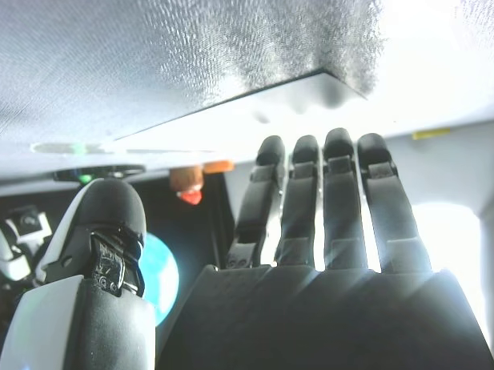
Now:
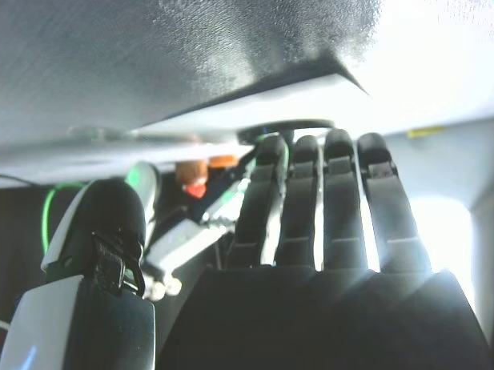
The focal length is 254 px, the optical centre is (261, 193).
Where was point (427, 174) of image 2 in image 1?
[432, 178]
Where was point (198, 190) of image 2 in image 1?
[193, 196]
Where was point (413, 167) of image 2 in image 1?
[417, 171]
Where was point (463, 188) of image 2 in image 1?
[470, 193]
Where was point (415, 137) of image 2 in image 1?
[418, 139]
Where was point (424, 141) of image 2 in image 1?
[429, 144]
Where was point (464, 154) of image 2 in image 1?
[471, 157]
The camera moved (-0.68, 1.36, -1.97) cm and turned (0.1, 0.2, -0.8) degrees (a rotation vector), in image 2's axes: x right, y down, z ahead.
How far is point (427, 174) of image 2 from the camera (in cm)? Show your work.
Same point in image 1: (432, 178)
Lens distortion: too large to triangulate
Depth by eye: about 43.2 cm
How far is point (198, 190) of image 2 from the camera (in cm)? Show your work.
Same point in image 1: (193, 196)
Lens distortion: small
Corrected for the turn = (193, 196) rotated by (-0.1, -0.2, 0.8) degrees = (192, 195)
Shift in x = 192 - 198 = -6 px, too small to triangulate
Depth by eye: about 49.9 cm
